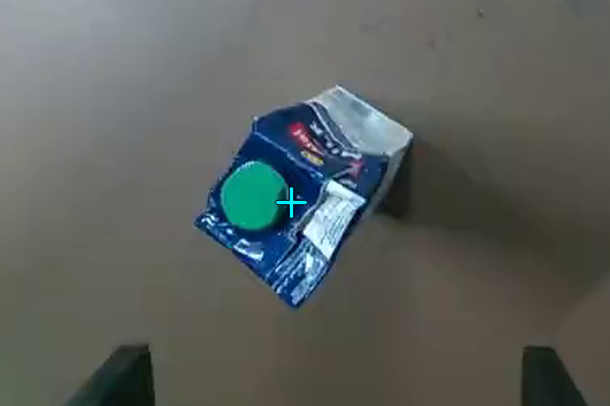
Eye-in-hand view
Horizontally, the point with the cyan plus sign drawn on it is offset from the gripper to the left.
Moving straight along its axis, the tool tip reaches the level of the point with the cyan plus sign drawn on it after 15.8 centimetres.
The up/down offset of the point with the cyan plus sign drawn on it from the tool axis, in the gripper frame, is 0.3 centimetres up.
